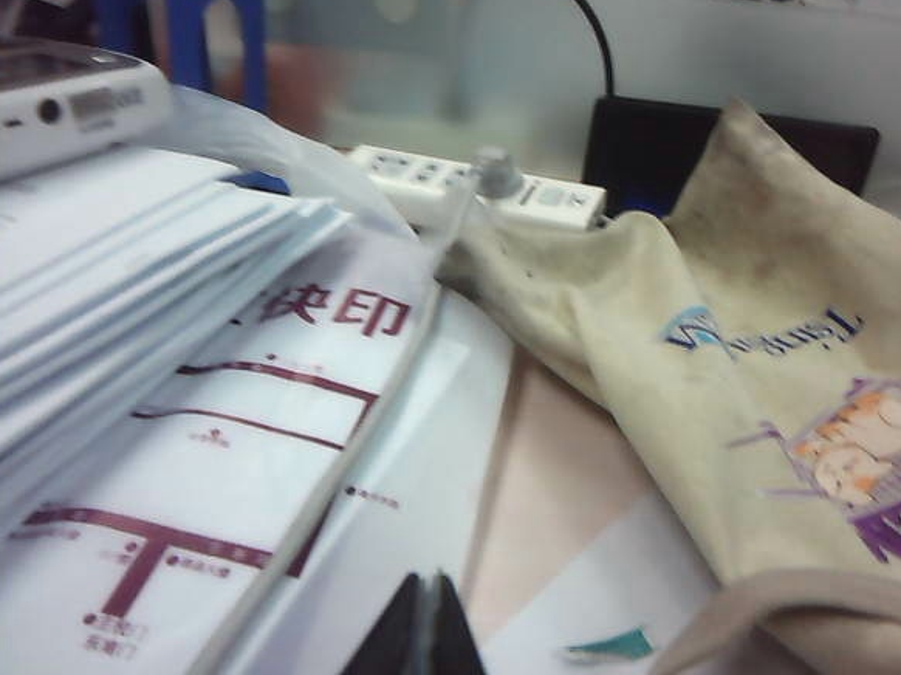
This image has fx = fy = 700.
1. Which way is the stacked white papers @ (175, 321), left or right of the gripper jaws? Reply in plain English.
Confirmed: left.
2. How far must you still advance to be level with the stacked white papers @ (175, 321), in meters? Reply in plain English.
Something like 0.191m.
